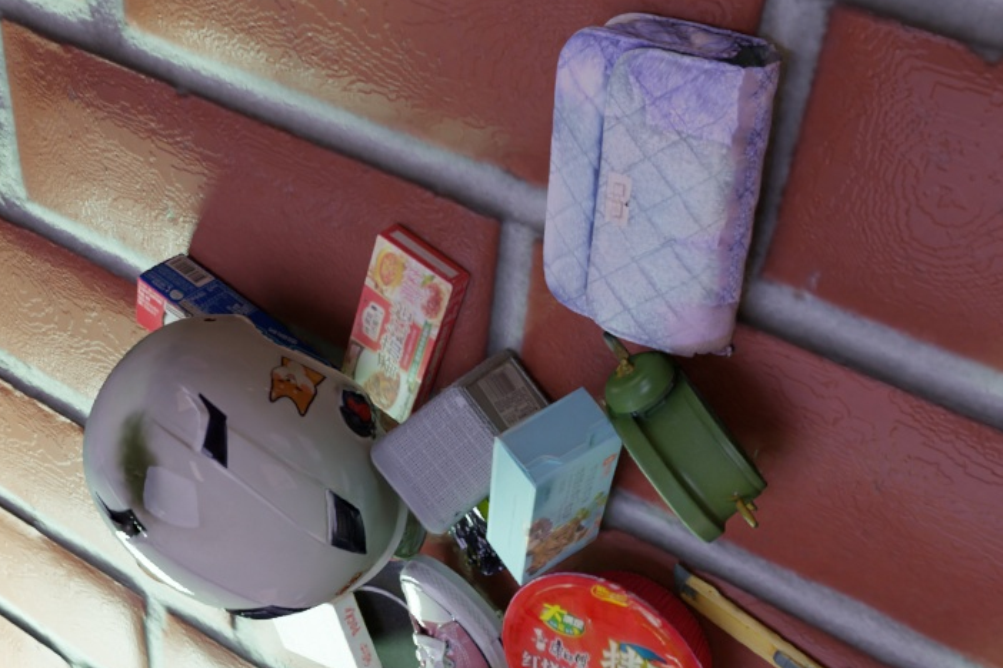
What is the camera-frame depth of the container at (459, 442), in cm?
101.1
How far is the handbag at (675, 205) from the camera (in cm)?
81.5
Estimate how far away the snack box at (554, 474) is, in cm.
95.1
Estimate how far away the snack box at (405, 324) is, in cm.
103.9
